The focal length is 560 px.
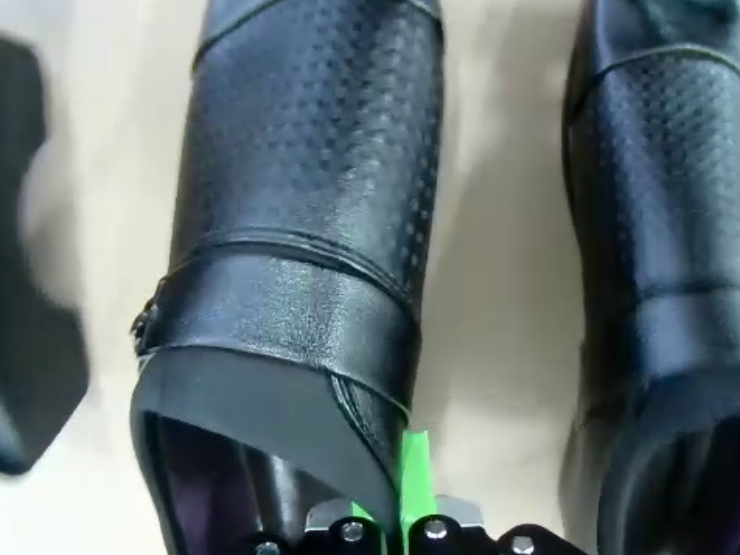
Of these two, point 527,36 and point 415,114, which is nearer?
point 415,114

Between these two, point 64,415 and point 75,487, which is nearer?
point 64,415

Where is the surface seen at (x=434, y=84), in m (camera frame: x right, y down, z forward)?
(0.016, -0.050, 0.140)

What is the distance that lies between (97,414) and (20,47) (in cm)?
17.8

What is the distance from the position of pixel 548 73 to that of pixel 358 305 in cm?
13.2

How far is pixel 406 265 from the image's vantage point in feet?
0.41

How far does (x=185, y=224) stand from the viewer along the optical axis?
0.13 metres

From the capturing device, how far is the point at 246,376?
4.18 inches

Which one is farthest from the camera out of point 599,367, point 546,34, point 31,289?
point 31,289

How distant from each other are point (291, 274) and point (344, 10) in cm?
6.8

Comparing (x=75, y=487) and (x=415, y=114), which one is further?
(x=75, y=487)

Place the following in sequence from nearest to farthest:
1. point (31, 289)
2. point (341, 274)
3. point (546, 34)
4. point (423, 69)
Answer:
1. point (341, 274)
2. point (423, 69)
3. point (546, 34)
4. point (31, 289)

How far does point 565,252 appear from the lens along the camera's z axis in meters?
0.21

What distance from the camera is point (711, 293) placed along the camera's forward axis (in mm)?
135

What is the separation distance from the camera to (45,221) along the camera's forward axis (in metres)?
0.23

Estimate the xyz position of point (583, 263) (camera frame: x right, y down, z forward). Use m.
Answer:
(0.069, -0.005, 0.175)

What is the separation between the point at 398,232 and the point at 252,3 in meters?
0.07

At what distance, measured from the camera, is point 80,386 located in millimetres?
240

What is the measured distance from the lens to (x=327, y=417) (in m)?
0.11

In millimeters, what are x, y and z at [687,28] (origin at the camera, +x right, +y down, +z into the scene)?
(102, -82, 150)

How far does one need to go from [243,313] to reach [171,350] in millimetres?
18

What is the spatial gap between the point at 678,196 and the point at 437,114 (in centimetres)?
7.4

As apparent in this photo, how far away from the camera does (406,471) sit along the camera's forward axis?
12.6 centimetres
